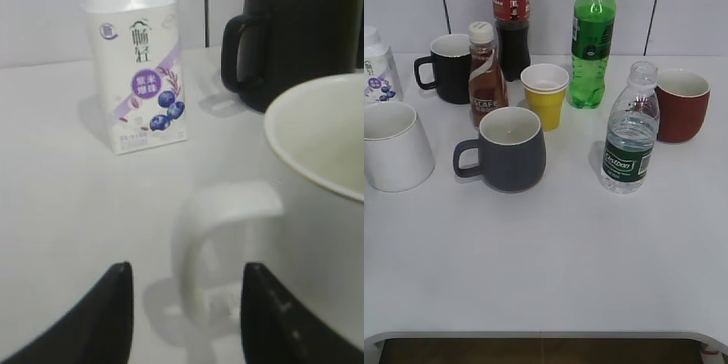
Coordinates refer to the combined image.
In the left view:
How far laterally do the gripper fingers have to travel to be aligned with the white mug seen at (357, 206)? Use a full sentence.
The side offset from the fingertips to the white mug seen at (357, 206) works out to 43 millimetres right.

